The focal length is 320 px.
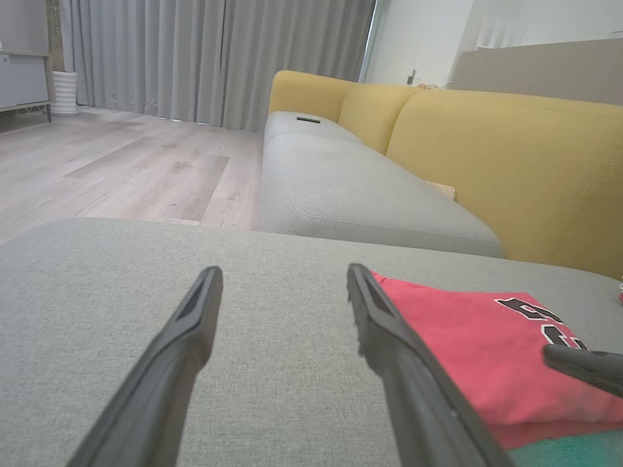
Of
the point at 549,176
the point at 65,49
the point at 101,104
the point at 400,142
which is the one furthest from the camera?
the point at 101,104

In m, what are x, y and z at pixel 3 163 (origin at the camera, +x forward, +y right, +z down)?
(1.432, -1.553, -0.359)

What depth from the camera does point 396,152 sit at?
5.295ft

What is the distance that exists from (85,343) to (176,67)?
12.622ft

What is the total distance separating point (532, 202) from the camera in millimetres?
802

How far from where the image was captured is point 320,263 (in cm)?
40.7

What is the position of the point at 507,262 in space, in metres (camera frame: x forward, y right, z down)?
(0.570, 0.337, 0.050)

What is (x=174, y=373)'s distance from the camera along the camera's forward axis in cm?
6.6

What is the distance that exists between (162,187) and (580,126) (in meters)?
1.586

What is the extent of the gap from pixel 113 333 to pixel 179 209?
1208 millimetres

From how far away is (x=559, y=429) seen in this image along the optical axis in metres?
0.241

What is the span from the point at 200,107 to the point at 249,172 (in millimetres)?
1964

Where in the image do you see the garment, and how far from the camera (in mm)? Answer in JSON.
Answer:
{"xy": [472, 350], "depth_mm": 271}

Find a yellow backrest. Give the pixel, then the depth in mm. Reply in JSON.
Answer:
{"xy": [517, 162], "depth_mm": 866}

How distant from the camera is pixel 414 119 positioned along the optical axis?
59.18 inches

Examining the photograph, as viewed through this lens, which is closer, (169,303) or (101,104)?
(169,303)

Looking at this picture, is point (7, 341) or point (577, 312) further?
point (577, 312)

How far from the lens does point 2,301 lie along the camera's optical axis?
0.250 meters

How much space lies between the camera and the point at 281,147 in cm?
128.0
